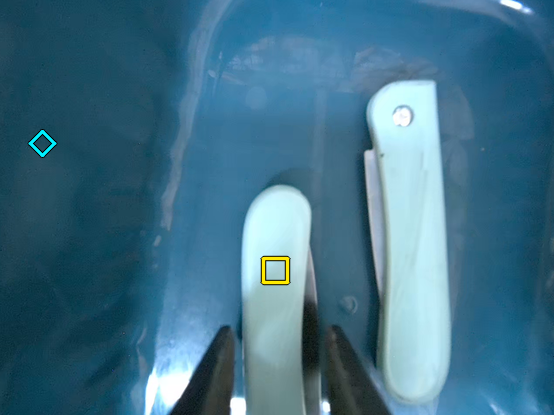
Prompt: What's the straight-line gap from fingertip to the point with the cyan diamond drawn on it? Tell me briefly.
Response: approx 0.083 m

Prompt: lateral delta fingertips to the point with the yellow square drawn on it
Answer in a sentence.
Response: 0.001 m left to line up with the point with the yellow square drawn on it.

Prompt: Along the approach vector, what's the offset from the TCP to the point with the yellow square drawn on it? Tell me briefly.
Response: About 0.007 m.

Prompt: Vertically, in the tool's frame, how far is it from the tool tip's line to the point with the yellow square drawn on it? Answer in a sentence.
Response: The point with the yellow square drawn on it is 0.023 m up.

